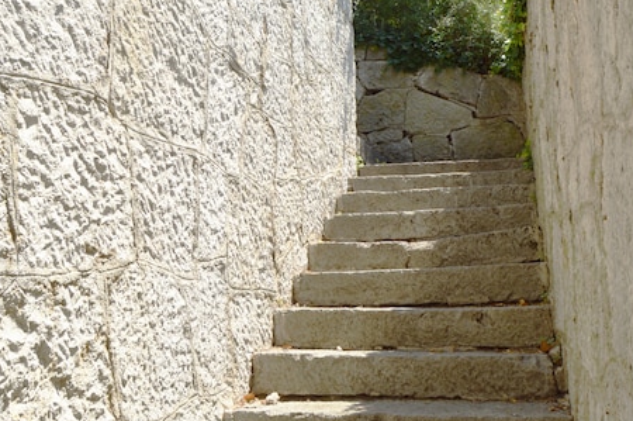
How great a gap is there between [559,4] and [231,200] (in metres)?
1.36

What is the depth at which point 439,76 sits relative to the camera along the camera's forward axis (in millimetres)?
7169

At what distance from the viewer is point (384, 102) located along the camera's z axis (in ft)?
23.9

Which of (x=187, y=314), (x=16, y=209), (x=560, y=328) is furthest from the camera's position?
(x=560, y=328)

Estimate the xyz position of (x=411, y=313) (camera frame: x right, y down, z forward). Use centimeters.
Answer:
(42, 45, 319)

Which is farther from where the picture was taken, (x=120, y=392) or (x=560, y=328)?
(x=560, y=328)

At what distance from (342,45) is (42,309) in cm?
384

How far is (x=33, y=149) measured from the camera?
158cm

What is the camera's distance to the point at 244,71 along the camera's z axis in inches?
119

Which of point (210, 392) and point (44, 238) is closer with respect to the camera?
point (44, 238)

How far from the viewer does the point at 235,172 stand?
2.86 metres

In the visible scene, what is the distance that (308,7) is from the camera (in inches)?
165

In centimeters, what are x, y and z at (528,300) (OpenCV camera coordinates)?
(96, 41, 332)

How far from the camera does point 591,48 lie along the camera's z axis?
1.61 m

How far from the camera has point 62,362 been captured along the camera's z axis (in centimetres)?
166

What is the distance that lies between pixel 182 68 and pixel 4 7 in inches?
35.4

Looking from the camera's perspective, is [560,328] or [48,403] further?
[560,328]

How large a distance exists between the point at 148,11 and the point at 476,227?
7.91 ft

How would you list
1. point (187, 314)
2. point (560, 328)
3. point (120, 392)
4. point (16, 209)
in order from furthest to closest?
1. point (560, 328)
2. point (187, 314)
3. point (120, 392)
4. point (16, 209)

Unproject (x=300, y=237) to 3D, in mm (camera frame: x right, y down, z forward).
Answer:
(-85, 139, 3784)

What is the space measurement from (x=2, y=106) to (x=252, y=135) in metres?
1.65

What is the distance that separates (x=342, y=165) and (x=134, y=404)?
122 inches

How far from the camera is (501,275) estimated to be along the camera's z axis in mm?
3391
